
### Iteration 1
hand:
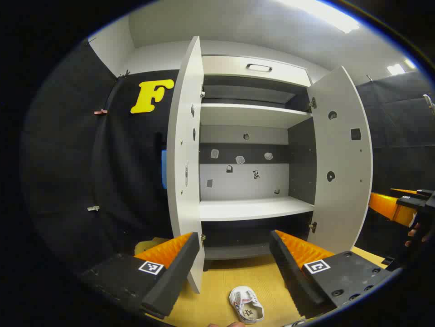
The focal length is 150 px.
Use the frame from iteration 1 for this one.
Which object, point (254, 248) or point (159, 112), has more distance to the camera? point (159, 112)
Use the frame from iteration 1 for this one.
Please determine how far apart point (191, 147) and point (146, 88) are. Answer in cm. 89.9

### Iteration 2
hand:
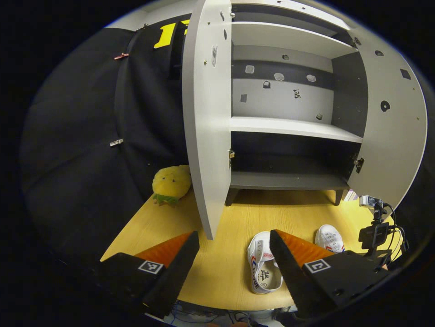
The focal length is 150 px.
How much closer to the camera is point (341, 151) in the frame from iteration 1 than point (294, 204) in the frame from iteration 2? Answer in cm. 14.7
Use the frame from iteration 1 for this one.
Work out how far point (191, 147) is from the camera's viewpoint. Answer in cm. 36.3
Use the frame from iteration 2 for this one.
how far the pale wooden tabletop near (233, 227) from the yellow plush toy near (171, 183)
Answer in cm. 29.6
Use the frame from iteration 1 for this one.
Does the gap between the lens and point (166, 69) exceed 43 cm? yep
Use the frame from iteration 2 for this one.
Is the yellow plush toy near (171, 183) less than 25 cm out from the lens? nope
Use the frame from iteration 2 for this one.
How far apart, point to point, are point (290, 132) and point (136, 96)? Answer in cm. 89.7
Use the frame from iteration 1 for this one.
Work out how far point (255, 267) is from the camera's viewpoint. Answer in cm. 46.6
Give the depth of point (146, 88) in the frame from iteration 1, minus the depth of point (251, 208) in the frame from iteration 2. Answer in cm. 34.7
